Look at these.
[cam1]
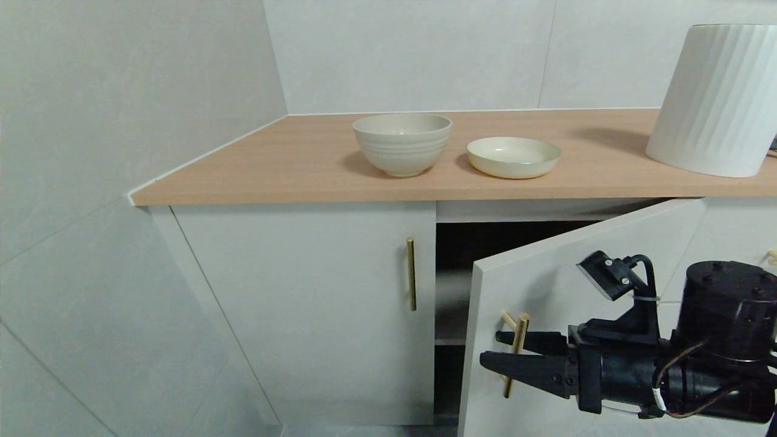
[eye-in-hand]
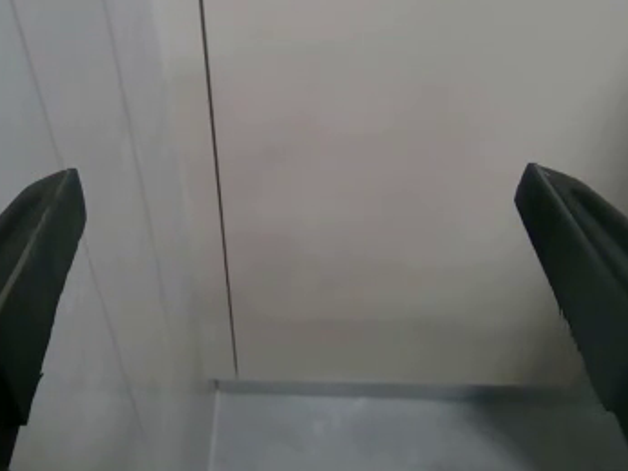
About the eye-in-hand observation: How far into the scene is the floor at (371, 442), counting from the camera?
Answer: 31.1 inches
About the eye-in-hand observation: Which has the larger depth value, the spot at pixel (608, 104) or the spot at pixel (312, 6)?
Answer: The spot at pixel (608, 104)
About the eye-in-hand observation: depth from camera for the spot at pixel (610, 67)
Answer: 19.1 inches
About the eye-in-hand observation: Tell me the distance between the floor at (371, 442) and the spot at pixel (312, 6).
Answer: 22.6 inches
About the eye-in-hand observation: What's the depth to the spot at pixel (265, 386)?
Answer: 31.7 inches
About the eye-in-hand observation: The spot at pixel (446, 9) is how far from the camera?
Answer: 17.4 inches
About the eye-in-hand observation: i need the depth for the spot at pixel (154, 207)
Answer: 17.8 inches
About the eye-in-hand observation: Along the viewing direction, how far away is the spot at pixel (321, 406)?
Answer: 32.4 inches
